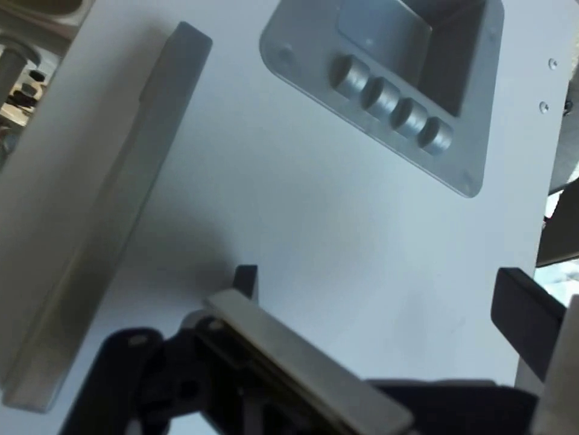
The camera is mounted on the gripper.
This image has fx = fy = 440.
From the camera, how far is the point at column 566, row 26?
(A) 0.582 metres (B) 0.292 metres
B
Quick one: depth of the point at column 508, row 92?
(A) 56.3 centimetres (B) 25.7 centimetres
B
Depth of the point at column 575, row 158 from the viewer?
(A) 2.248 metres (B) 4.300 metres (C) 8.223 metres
A
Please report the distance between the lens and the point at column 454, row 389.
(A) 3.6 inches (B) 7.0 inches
A
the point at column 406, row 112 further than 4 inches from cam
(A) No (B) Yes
B
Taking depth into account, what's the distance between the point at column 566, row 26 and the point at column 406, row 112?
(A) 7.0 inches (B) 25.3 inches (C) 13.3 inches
A
